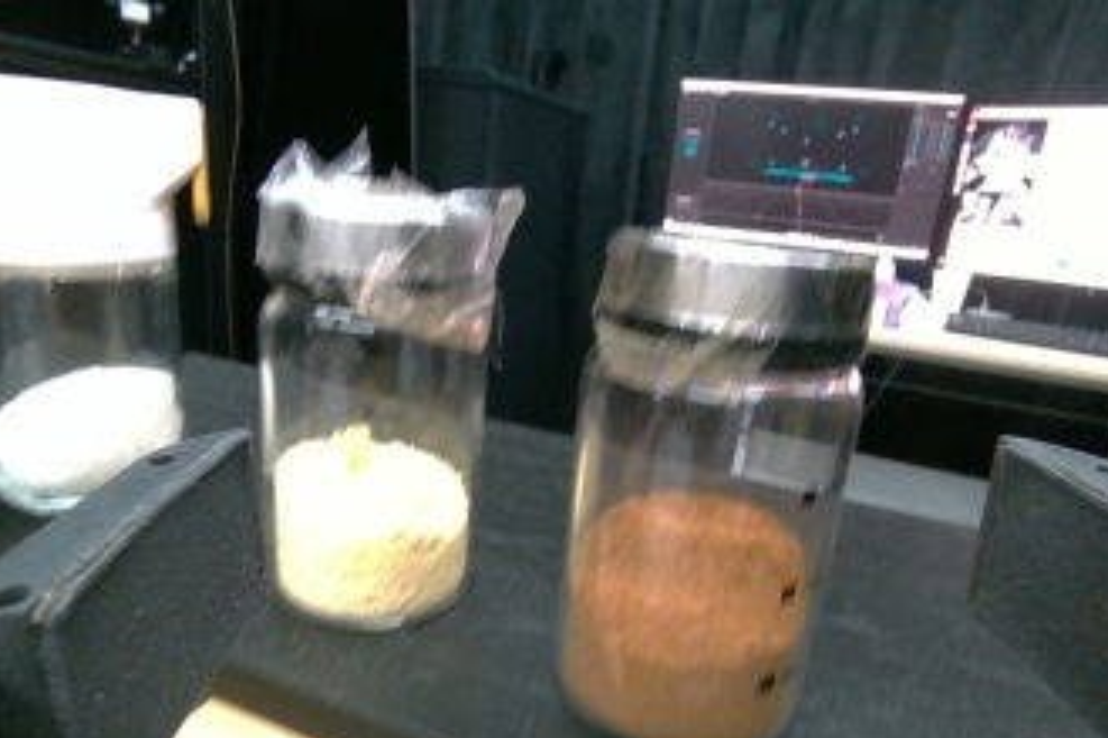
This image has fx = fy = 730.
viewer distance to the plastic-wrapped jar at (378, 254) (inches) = 6
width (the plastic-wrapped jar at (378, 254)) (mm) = 55
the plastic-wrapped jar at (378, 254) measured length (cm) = 11
